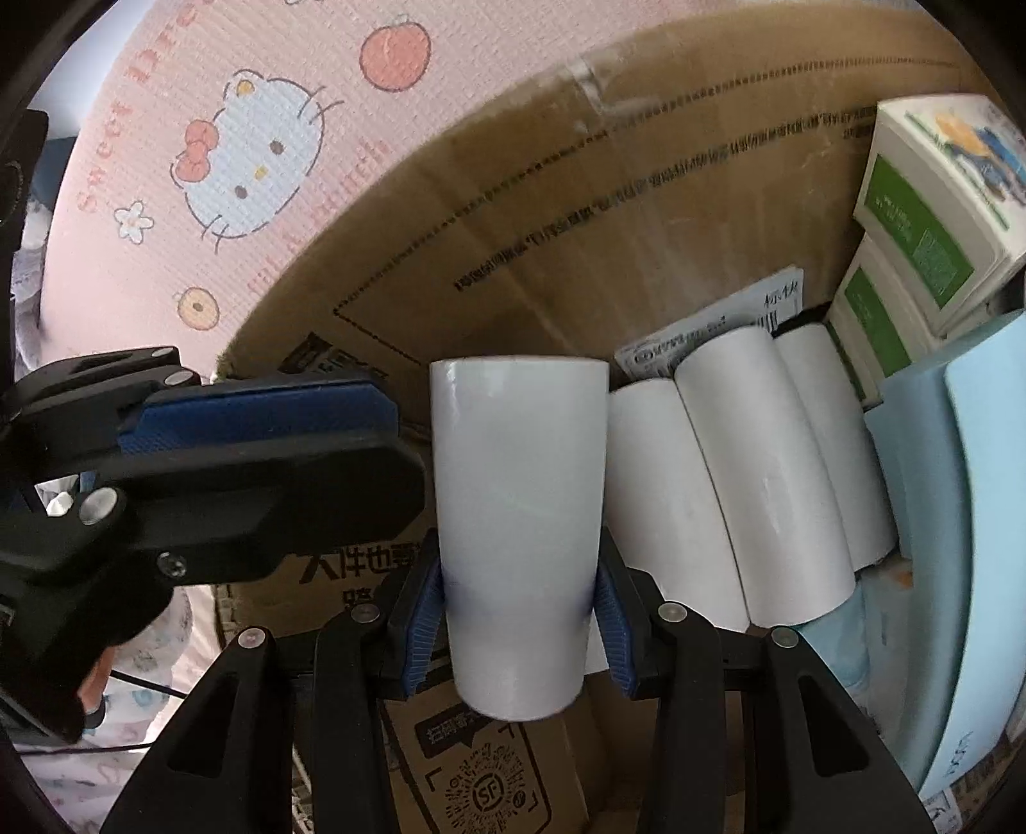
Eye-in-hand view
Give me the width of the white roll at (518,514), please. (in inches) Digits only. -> 1.5
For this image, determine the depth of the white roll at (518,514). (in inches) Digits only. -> 3.3
